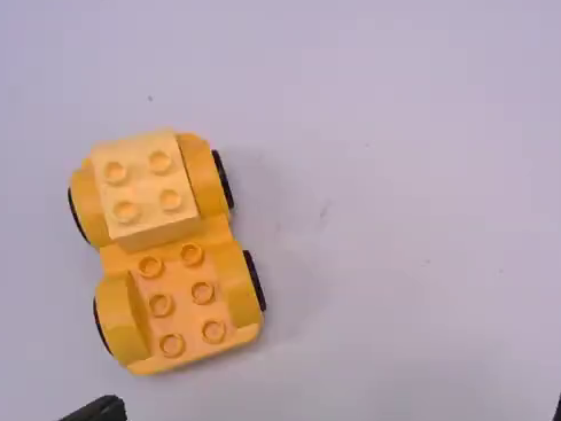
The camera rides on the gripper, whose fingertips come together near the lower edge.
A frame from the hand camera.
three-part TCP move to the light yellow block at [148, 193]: left 7.2 centimetres, then up 2.1 centimetres, then forward 8.9 centimetres
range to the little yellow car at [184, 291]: 17.4 centimetres
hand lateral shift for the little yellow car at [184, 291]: left 6.1 centimetres
